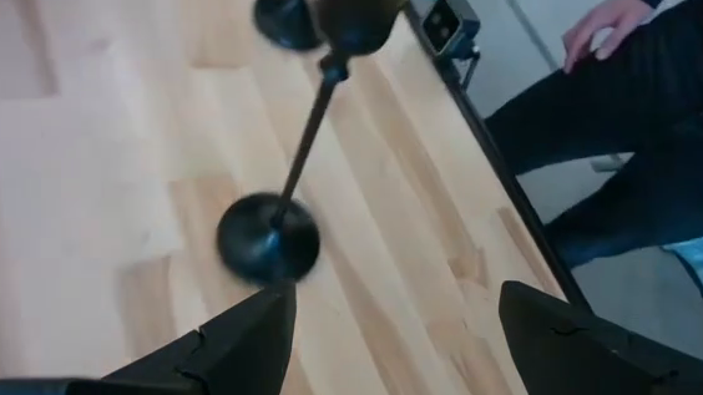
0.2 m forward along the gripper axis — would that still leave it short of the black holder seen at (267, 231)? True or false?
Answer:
False
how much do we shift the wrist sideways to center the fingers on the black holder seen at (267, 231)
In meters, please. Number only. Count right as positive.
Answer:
-0.071
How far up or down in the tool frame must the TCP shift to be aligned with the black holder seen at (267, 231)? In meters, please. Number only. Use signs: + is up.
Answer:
-0.034
